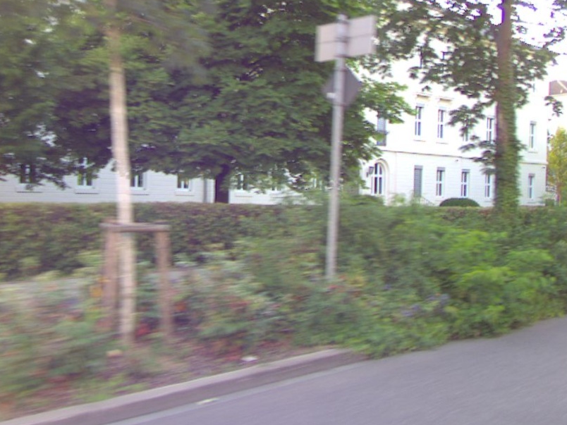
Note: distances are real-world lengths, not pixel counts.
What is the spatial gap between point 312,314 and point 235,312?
777mm

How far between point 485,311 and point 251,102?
9.62 meters

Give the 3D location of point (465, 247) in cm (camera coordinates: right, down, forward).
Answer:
(238, 44, 1013)

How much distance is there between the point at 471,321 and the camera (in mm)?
9048

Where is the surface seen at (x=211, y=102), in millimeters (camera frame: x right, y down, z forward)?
(-1825, -2704, 17861)

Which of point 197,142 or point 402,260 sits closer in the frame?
point 402,260

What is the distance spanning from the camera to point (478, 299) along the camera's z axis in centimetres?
957

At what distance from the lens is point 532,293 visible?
31.6ft

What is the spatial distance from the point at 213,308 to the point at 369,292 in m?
2.34

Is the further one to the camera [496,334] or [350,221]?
[350,221]

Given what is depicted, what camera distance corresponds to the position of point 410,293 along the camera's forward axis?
28.2 feet

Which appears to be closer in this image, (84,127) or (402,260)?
(402,260)

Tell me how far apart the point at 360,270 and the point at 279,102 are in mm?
9769

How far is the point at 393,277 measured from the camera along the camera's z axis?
9202mm

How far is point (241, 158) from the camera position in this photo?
1727cm

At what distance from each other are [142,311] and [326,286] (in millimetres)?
2037

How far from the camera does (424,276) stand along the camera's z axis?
9.17 metres

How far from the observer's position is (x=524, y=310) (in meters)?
10.3

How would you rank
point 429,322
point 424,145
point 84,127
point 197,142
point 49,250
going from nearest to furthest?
point 429,322
point 49,250
point 197,142
point 84,127
point 424,145

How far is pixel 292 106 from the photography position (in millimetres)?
17782

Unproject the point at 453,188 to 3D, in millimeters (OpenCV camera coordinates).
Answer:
(11530, -1639, 52671)

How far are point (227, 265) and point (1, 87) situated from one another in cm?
1086

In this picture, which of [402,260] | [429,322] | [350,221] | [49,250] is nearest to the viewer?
[429,322]
